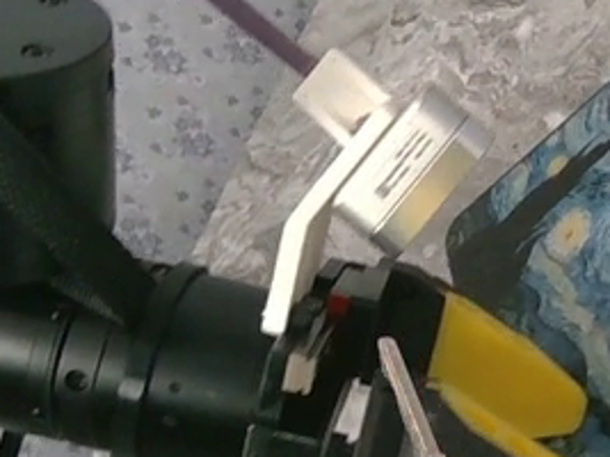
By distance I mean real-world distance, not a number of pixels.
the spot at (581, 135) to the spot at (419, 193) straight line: 0.171 metres
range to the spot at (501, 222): 0.390 metres
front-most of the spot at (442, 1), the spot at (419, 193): the spot at (419, 193)
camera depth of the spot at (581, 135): 0.373 metres
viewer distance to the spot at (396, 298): 0.301 metres
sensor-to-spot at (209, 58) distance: 0.960 metres
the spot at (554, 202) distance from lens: 0.366 metres
